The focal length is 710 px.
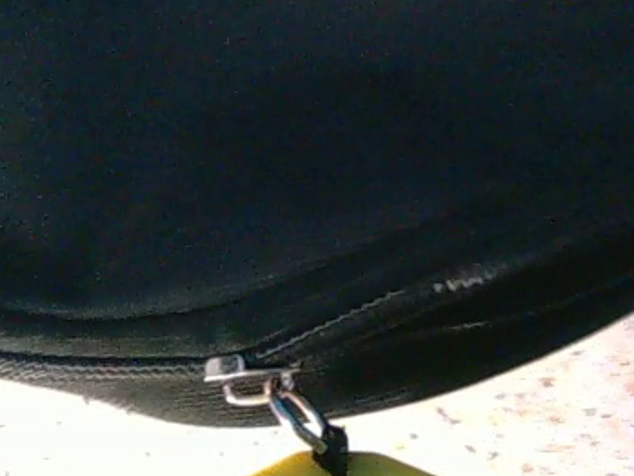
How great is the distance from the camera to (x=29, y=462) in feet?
0.671

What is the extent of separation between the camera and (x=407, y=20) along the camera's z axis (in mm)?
152

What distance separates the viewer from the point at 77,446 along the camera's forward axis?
0.200m

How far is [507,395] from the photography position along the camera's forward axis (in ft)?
0.537

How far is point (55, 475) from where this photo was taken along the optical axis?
0.663ft

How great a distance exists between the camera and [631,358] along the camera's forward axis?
0.510ft

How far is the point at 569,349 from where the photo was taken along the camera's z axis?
16.0cm

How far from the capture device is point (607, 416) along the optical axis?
157mm

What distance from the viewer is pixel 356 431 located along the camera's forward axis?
0.573 ft
